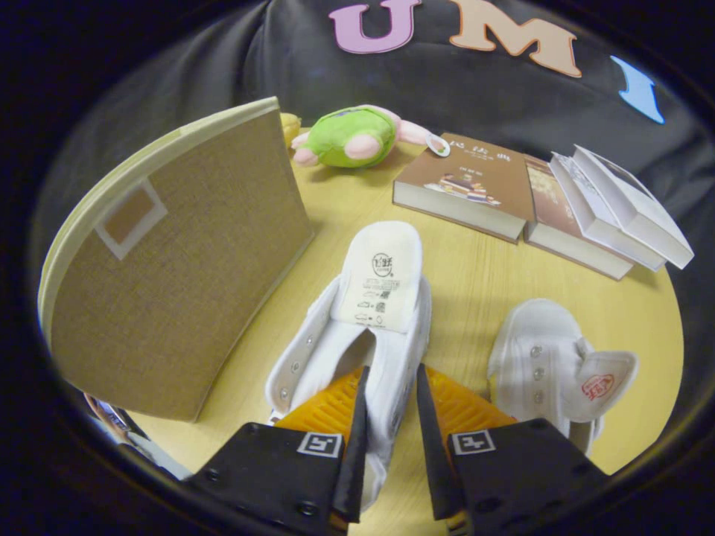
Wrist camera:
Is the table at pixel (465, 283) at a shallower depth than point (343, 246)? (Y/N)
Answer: Y.
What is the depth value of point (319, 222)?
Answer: Around 11.3 inches.
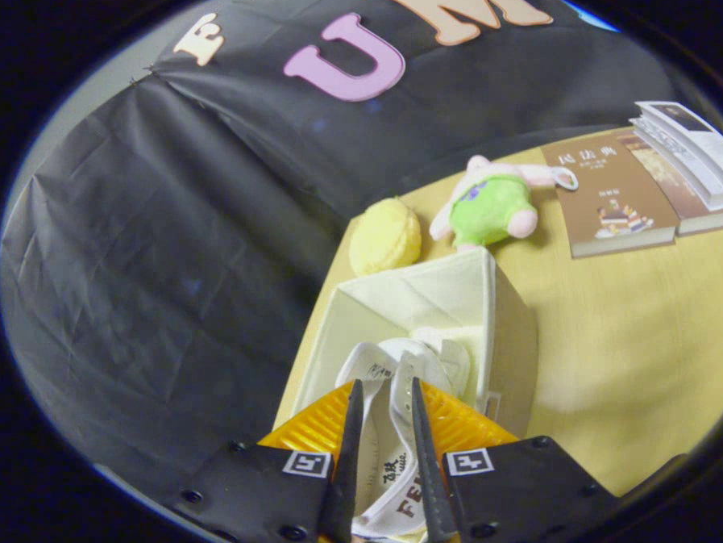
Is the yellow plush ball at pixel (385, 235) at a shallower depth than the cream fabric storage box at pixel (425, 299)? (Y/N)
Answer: N.
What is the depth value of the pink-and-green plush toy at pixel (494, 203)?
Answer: Around 11.9 inches.
